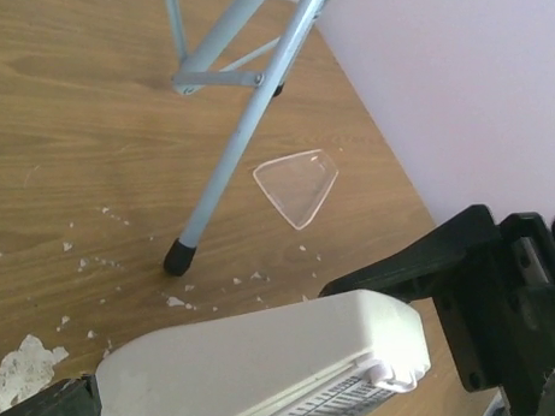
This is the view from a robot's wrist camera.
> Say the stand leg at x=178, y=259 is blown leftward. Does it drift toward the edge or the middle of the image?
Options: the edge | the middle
the edge
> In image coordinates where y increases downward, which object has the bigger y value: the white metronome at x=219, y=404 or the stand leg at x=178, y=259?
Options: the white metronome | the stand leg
the white metronome
